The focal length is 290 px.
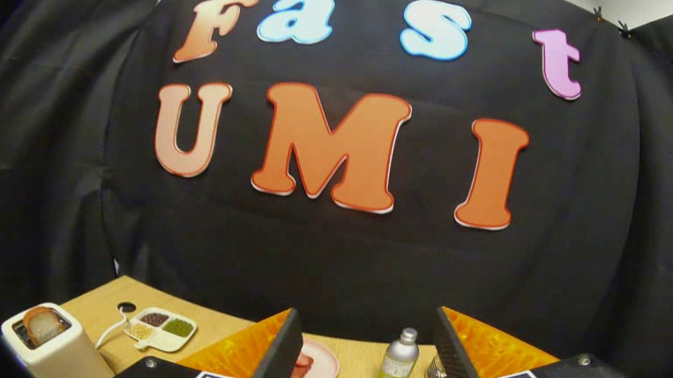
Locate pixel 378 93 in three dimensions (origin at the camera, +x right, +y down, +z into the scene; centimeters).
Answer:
(10.1, -27.4, 68.4)

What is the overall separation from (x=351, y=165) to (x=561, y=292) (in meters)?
0.75

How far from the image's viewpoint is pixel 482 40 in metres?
0.64

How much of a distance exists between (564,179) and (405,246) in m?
0.49

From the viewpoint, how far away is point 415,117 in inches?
26.46

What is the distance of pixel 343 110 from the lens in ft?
2.31

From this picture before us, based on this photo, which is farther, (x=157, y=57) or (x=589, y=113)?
(x=157, y=57)

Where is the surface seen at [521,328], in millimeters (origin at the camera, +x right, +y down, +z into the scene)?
(536, 480, 635)

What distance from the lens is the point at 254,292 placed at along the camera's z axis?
78.9cm

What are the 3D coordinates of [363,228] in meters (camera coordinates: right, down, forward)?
(0.067, 0.113, 0.708)

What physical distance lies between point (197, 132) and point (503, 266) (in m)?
0.97

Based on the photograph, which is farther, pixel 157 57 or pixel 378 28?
pixel 157 57

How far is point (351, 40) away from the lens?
698 mm

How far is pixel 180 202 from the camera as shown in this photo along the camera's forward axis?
32.90 inches

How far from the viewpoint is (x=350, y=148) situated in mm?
700

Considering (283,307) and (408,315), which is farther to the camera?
(283,307)

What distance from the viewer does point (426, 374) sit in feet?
1.57

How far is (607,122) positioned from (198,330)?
4.321 ft

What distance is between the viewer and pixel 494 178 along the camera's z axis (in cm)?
64.4

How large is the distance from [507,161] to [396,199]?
1.014 feet

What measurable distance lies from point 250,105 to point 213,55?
0.28 m
